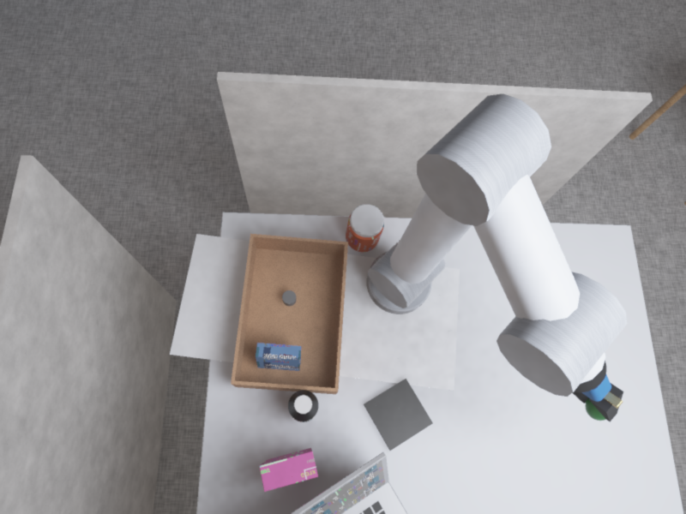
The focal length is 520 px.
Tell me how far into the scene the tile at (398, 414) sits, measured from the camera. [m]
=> 1.030 meters
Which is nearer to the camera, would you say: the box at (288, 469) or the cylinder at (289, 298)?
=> The box
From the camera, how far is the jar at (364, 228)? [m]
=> 1.048 meters
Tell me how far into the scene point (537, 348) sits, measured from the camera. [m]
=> 0.580 meters
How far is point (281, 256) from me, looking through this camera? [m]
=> 1.122 meters
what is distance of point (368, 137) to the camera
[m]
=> 1.311 meters
